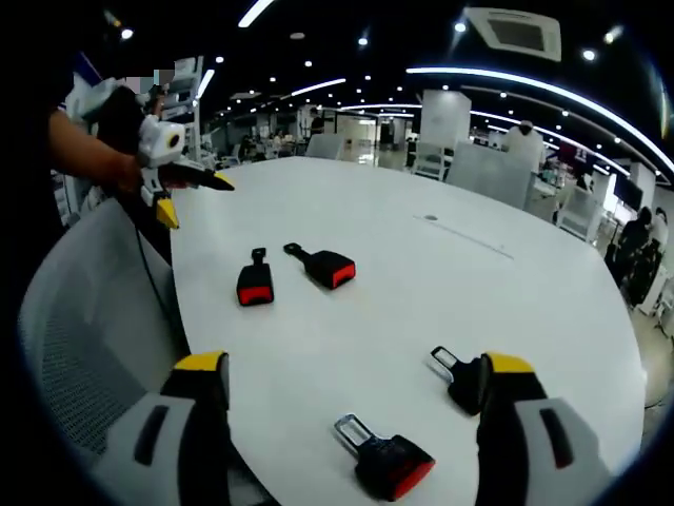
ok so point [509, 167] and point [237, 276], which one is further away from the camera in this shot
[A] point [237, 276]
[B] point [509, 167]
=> [B]
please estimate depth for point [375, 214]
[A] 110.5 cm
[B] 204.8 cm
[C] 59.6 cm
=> [C]
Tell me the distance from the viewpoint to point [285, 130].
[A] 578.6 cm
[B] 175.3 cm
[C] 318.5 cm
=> [A]
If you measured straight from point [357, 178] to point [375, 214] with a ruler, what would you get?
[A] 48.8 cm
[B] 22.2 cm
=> [A]
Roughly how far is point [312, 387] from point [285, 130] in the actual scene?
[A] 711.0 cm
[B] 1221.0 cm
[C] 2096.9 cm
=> [A]
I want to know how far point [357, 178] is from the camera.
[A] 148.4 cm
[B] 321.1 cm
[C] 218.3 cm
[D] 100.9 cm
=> [D]
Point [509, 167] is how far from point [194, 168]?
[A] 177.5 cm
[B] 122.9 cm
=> [B]
